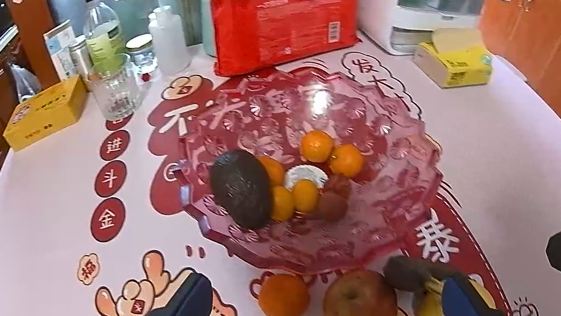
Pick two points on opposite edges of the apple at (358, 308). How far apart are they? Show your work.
Real size: about 6.2 cm
Endpoints: (323, 313), (397, 304)
Size in pixels = sqrt((397 - 323)^2 + (313 - 304)^2) = 75 px
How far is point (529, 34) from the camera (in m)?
1.477
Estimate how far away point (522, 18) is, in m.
1.471
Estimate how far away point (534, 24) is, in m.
1.410
